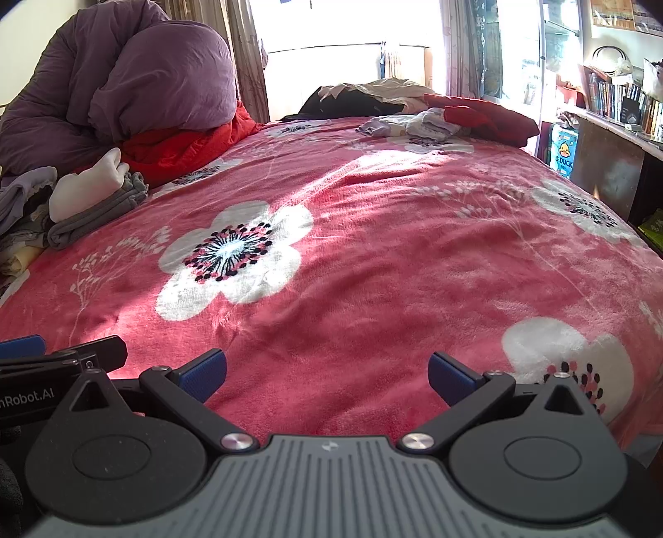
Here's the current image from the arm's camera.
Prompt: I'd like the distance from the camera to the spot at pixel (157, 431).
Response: Roughly 53 millimeters from the viewpoint.

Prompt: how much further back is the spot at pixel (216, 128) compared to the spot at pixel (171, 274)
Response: by 414 millimeters

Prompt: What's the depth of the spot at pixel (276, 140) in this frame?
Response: 834 millimeters from the camera.

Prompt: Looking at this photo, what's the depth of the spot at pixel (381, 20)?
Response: 2503 millimeters from the camera.

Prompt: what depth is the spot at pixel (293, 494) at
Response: Close to 43 millimeters.

